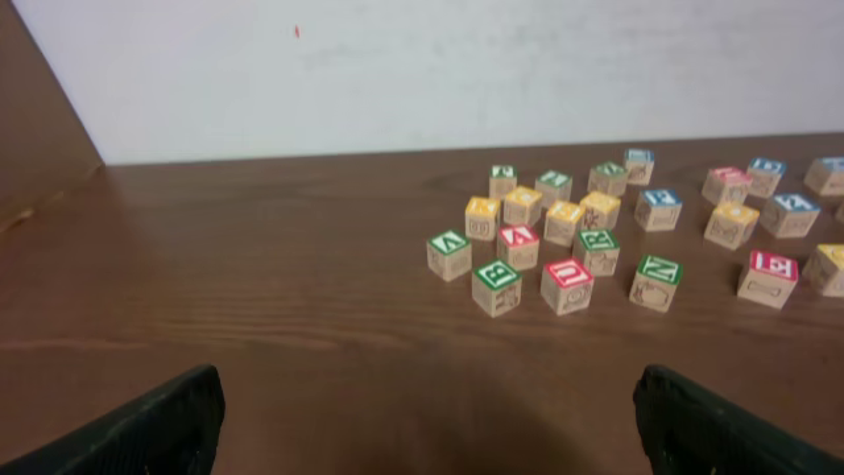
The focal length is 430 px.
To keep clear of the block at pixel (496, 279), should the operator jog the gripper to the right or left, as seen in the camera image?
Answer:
left
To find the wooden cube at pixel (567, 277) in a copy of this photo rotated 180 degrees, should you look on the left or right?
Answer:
left
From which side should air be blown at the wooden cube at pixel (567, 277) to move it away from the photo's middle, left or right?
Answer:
left
